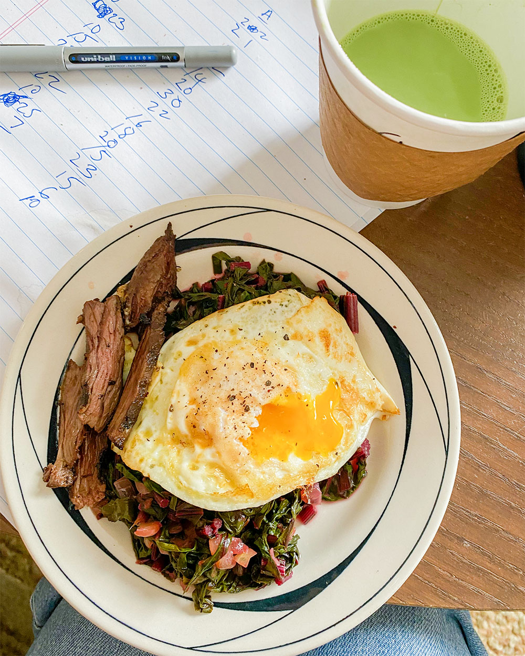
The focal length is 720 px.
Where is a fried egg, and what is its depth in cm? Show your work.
Position in the image: (254, 404)
Opposite edges: (128, 465), (359, 353)
Size in the image = √((359 - 128)² + (465 - 353)²) = 257 px
Physical size ≈ 12.0 cm
Distance = focal length · physical size / size in the image = 720 · 12.0 / 257 = 33.6 cm
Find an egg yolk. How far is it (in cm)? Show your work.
Position in the image: (297, 426)
Opposite edges: (246, 447), (338, 403)
Size in the image = √((338 - 246)² + (447 - 403)²) = 102 px
Physical size ≈ 4.7 cm
Distance = focal length · physical size / size in the image = 720 · 4.7 / 102 = 33.2 cm
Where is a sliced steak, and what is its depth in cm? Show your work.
Position in the image: (138, 377)
Opposite edges: (116, 445), (166, 301)
Size in the image = √((166 - 116)² + (445 - 301)²) = 152 px
Physical size ≈ 7.4 cm
Distance = focal length · physical size / size in the image = 720 · 7.4 / 152 = 35.1 cm
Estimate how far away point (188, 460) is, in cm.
33.6
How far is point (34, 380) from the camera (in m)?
0.351
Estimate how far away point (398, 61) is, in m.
0.311
